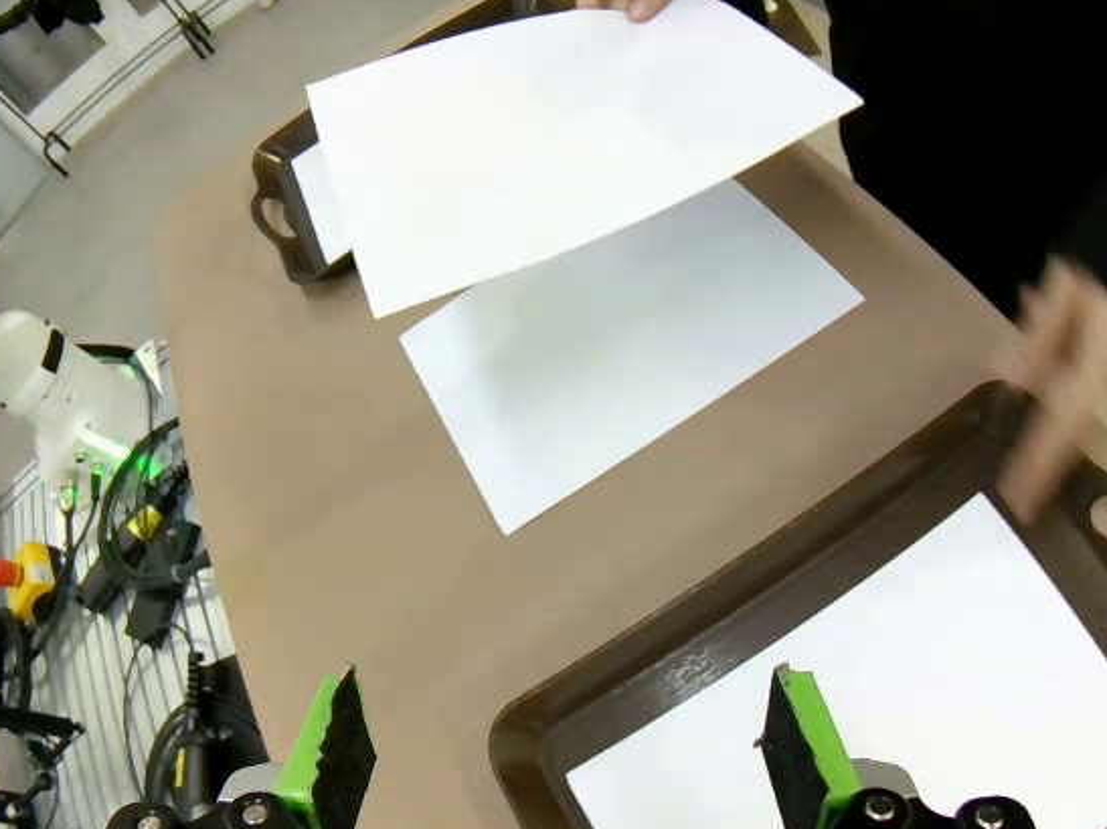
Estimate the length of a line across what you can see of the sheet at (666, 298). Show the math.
Real span: about 29.4 cm
Edges: (452, 435), (783, 225)
Span in pixels = sqrt((783 - 452)^2 + (435 - 225)^2) = 392 px
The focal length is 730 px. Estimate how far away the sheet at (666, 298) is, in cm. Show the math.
Distance = focal length * real span / span in pixels = 730 * 29.4 / 392 = 54.8 cm
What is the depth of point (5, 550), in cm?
87.5
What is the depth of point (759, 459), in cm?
44.9
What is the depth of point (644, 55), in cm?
41.5
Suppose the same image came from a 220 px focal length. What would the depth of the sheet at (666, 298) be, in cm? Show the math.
Distance = focal length * real span / span in pixels = 220 * 29.4 / 392 = 16.5 cm
